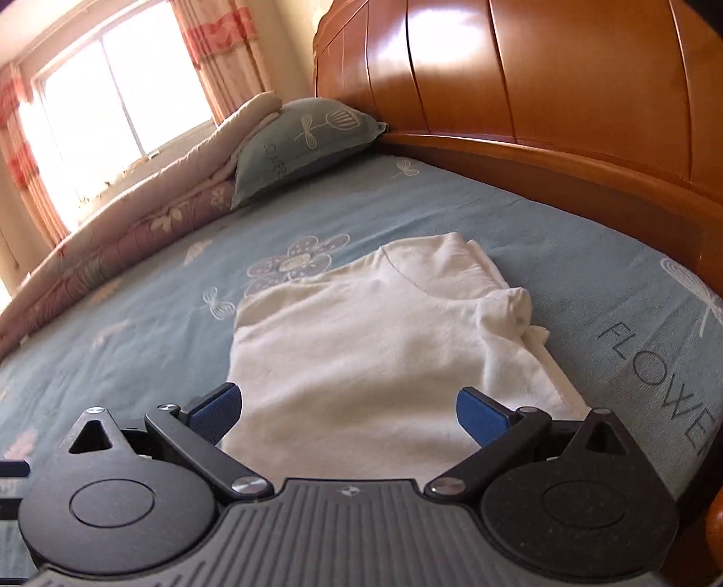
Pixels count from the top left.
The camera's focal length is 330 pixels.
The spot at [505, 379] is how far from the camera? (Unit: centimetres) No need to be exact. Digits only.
15

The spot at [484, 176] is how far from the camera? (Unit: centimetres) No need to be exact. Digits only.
46

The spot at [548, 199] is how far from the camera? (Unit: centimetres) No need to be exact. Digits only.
35

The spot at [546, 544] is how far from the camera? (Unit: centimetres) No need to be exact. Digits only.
4

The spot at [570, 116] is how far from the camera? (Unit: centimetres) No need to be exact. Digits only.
26

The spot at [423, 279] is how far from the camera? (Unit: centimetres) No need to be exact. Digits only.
24

